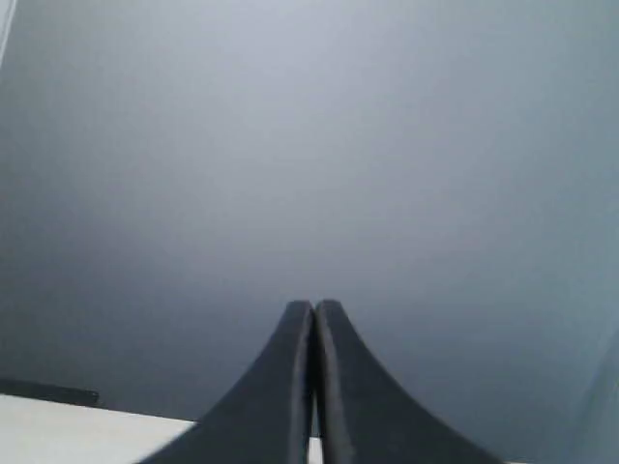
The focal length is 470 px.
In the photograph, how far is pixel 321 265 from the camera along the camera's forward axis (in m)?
0.991

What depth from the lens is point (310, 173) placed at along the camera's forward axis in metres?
0.954

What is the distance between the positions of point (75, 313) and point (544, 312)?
3.401 feet

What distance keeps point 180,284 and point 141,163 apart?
0.799 ft

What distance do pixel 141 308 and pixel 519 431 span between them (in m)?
0.982

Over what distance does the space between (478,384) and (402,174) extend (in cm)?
55.8

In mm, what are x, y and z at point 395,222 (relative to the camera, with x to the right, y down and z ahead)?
(186, 26, 1014)

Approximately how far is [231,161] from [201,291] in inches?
10.37

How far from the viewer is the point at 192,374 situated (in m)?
0.982

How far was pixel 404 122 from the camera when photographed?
97.9 cm

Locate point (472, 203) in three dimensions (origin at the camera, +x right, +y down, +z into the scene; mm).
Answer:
(361, -16, 1047)

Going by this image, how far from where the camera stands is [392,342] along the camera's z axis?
1.072 m

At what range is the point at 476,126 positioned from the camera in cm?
101.6

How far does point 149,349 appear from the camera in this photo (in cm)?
95.0

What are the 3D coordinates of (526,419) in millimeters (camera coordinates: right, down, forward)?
(553, 528, 1217)

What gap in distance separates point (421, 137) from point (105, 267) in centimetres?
67.3

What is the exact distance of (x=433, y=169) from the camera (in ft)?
3.318

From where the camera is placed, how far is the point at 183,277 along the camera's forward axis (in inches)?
36.64
